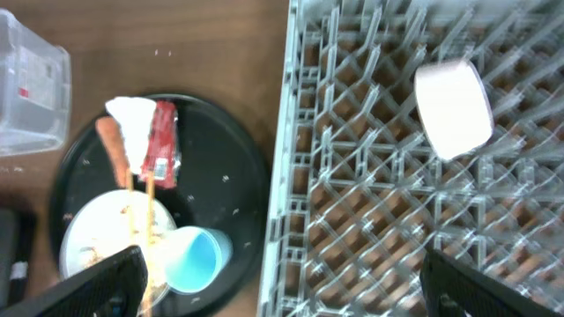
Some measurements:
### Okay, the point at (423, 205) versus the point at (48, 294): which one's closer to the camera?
The point at (48, 294)

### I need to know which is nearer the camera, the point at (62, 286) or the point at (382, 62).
The point at (62, 286)

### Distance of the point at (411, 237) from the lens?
~39.2 cm

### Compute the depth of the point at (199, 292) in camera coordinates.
~42.2 cm

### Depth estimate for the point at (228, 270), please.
~42.2 cm

